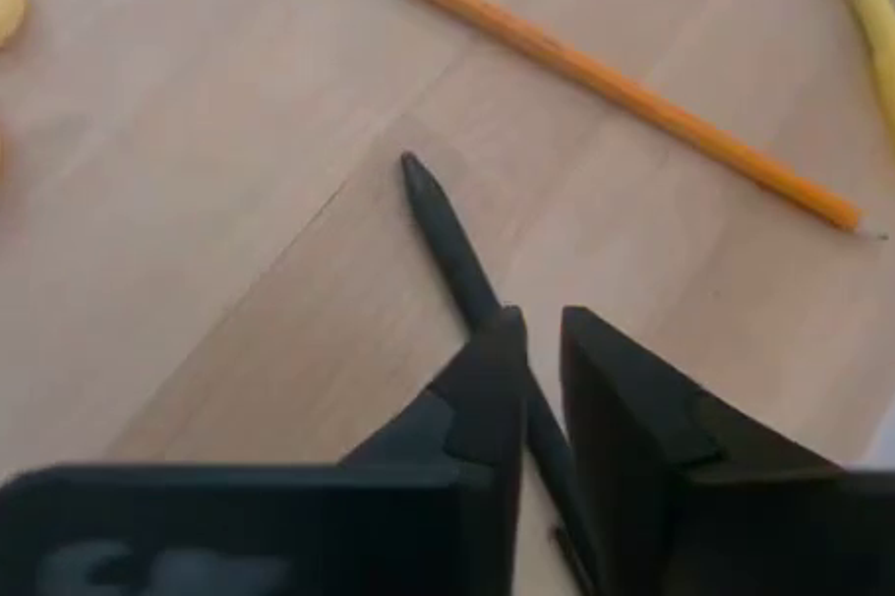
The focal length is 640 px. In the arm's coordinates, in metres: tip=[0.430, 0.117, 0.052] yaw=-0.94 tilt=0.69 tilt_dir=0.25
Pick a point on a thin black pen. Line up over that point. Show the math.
Thin black pen: pixel (457, 262)
Where the gripper would land: (457, 376)
Gap right in the picture ≈ -0.002 m
Gap up in the picture ≈ 0.028 m
Picture right, in the arm's axes = (cos(yaw), sin(yaw)) = (cos(-0.94), sin(-0.94)) = (0.590, -0.808)
Picture up, in the arm's axes = (-sin(yaw), cos(yaw)) = (0.808, 0.590)
Move = gap right × picture right + gap up × picture up = -0.002 × (0.590, -0.808) + 0.028 × (0.808, 0.590) = (0.021, 0.018) m
Target = tip + move = (0.430, 0.117) + (0.021, 0.018) = (0.451, 0.135) m
Length of the move = √(0.021² + 0.018²) = 0.028 m
Lined up before the move (within 0.02 m)? 0.028 ≥ 0.02, so no
